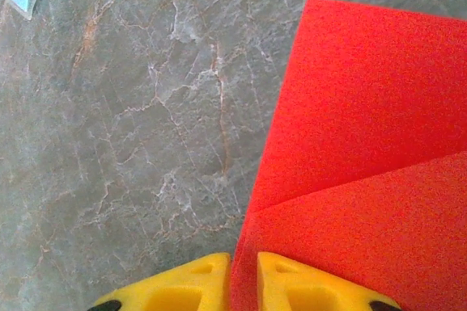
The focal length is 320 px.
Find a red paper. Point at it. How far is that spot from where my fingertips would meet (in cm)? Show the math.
Where the fingertips would meet: pixel (244, 267), depth ≈ 9.3 cm
Red paper: pixel (390, 90), depth ≈ 6.5 cm
Forward = object depth − fingertip depth = 6.5 − 9.3 = -2.8 cm
Right of the fingertips ≈ 3.0 cm
Down from the fingertips ≈ -4.7 cm
Total distance = √(forward² + right² + down²) = √((-2.8)² + 3.0² + (-4.7)²) = 6.2 cm
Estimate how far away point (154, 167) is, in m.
0.126
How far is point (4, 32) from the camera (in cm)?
22.0
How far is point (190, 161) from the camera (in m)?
0.113
